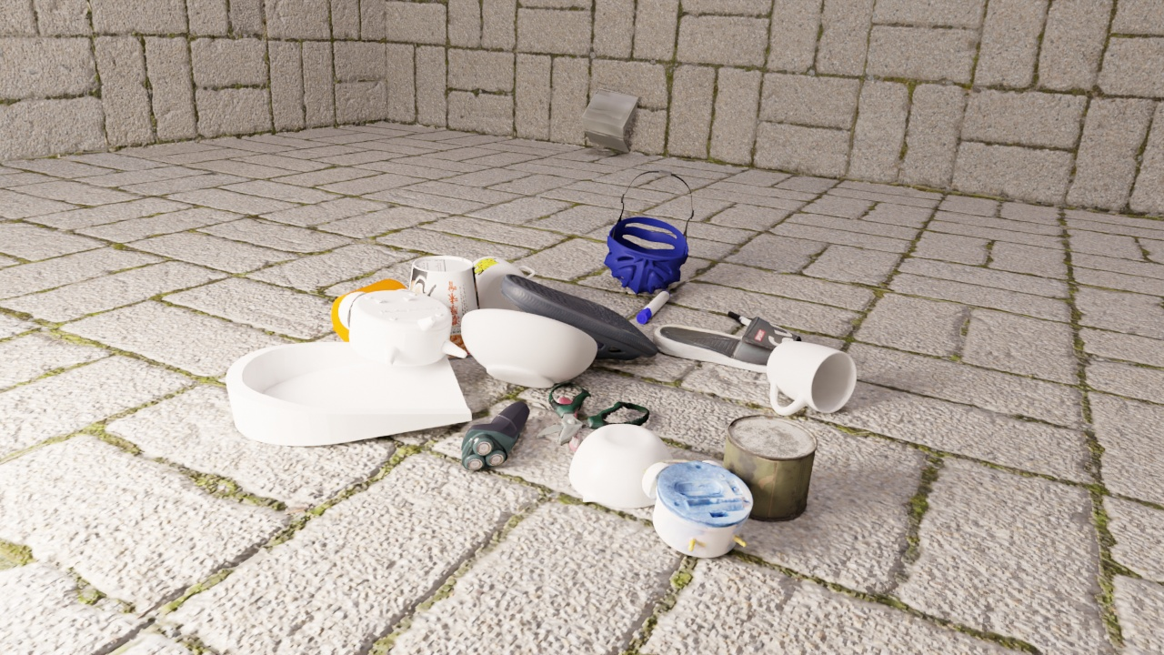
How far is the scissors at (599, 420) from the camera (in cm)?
96.1
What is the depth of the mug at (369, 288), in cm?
122.7
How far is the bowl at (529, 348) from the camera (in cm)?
106.2
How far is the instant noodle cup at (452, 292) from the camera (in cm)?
119.9
